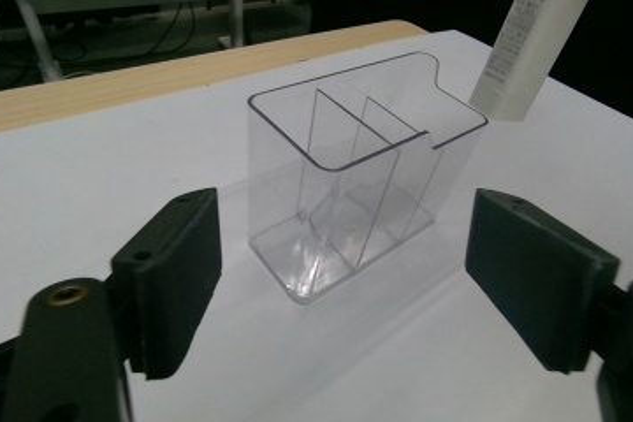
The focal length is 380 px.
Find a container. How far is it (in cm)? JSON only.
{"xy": [363, 134], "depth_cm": 19.7}
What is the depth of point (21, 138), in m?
0.29
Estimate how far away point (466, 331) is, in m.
0.22
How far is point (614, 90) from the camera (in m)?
0.73
